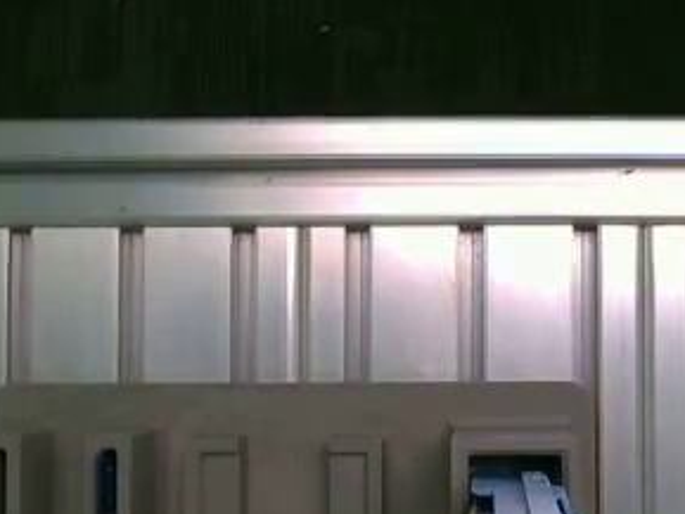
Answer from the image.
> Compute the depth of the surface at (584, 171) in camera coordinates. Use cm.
31.9 centimetres, roughly.
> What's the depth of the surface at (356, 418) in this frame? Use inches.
The depth is 12.3 inches.
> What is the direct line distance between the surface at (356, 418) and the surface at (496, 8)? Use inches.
Roughly 35.5 inches in a straight line.
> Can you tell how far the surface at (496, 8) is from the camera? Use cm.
It's about 112.3 centimetres away.
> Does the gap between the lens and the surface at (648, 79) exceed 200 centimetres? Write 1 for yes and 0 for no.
0
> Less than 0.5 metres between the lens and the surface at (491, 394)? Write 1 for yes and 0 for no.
1
